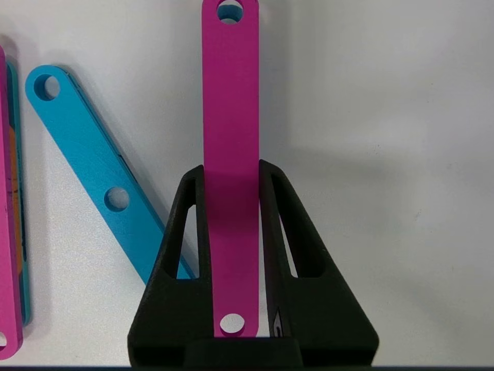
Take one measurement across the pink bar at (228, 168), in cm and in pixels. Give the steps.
Physical span ≈ 1.9 cm
Endpoints: (204, 168), (258, 168)
Span in the image = 258 - 204 = 54 px
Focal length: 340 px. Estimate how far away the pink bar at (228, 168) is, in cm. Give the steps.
Depth = focal length * physical span / span in the image = 340 * 1.9 / 54 = 12.0 cm
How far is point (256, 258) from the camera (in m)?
0.123
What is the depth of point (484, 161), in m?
0.130
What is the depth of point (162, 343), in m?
0.070
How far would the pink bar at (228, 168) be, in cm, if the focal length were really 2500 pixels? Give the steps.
Depth = focal length * physical span / span in the image = 2500 * 1.9 / 54 = 88.0 cm
